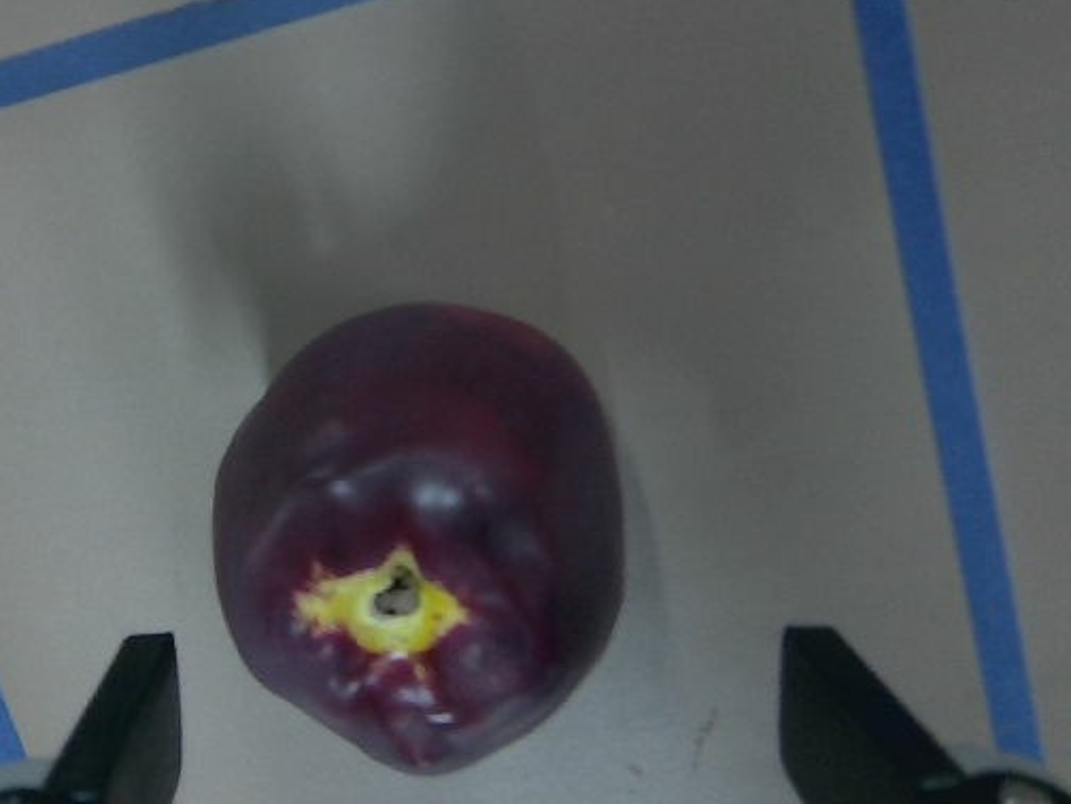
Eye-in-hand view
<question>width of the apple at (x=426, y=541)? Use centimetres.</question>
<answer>roughly 7.7 centimetres</answer>
